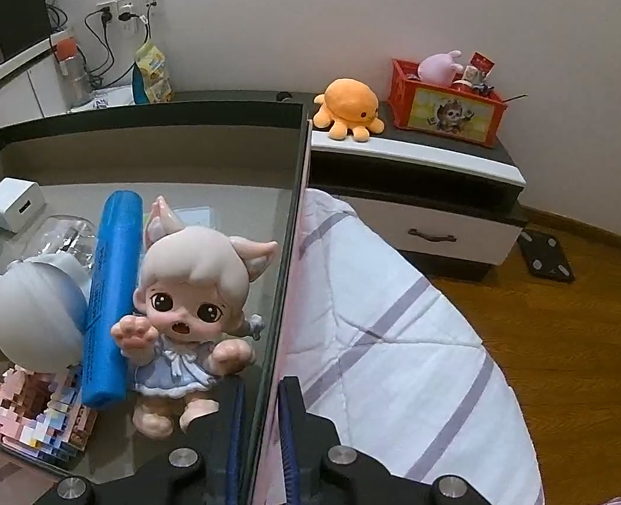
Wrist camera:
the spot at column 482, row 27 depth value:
91.2 cm
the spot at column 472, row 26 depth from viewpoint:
91.8 cm
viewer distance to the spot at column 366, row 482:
6.4 cm
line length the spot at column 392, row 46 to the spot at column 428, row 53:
11.9 cm
